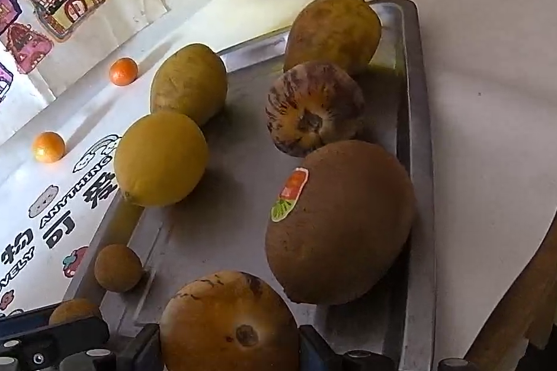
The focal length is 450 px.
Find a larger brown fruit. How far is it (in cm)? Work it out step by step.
Position in the image: (229, 329)
Edge pixels: (167, 367), (293, 319)
Size in the image = √((293 − 167)² + (367 − 319)²) = 135 px
Actual size ≈ 4.1 cm
Distance = focal length × actual size ÷ size in the image = 450 × 4.1 ÷ 135 = 13.7 cm
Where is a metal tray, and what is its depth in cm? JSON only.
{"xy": [215, 230], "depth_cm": 24.9}
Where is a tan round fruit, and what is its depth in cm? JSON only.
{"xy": [117, 268], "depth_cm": 24.3}
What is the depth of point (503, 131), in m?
0.181
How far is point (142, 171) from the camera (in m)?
0.252
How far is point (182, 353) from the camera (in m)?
0.127
